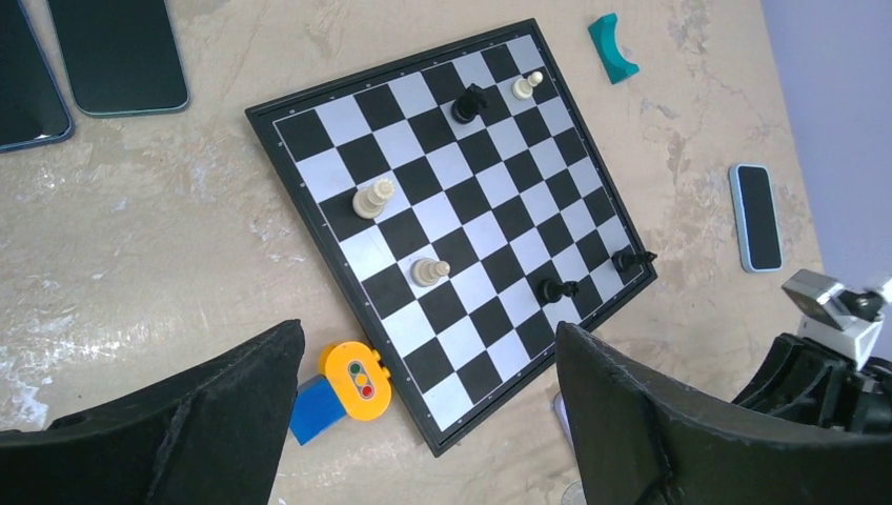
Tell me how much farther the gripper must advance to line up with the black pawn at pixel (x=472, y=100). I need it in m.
About 0.284m
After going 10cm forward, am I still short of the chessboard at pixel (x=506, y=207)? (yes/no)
Yes
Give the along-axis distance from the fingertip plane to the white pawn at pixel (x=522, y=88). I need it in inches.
About 13.5in
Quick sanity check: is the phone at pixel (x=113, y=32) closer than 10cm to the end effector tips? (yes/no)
No
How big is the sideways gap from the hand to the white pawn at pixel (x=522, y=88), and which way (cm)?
7.8cm to the right
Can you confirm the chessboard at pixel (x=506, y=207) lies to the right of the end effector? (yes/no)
Yes
